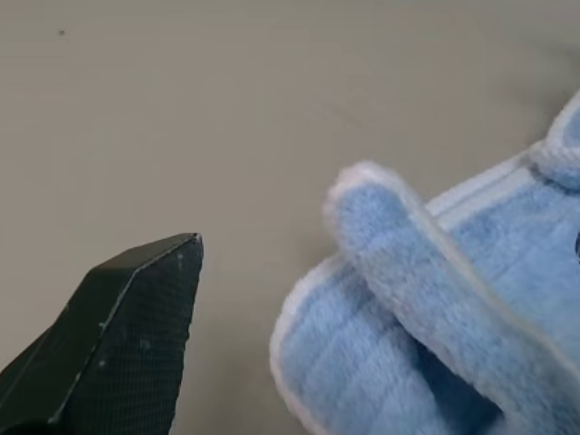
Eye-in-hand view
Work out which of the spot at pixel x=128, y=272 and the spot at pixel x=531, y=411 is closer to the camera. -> spot at pixel x=128, y=272
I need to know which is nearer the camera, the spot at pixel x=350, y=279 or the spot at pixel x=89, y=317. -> spot at pixel x=89, y=317
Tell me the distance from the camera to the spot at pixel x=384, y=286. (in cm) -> 13.5
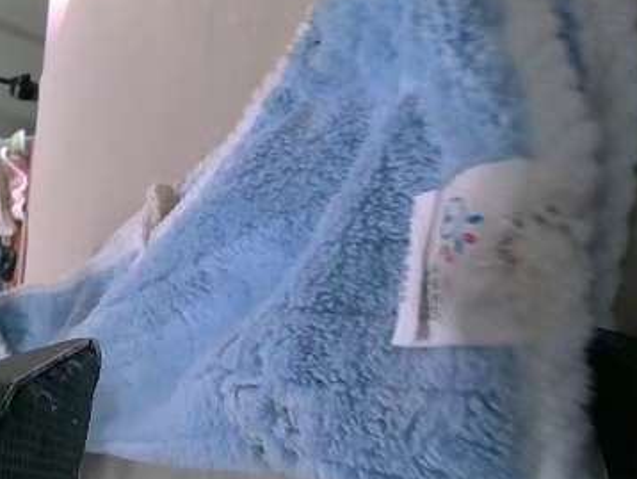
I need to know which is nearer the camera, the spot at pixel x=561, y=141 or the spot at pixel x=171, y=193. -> spot at pixel x=561, y=141
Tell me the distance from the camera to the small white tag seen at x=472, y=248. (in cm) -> 8.6
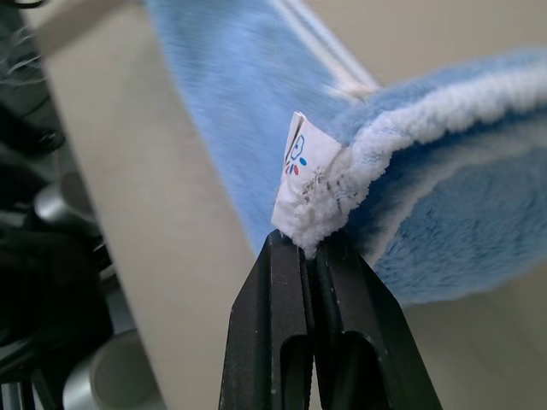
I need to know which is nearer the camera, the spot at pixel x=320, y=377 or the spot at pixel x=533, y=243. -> spot at pixel x=320, y=377
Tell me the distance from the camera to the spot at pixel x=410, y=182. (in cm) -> 7.5
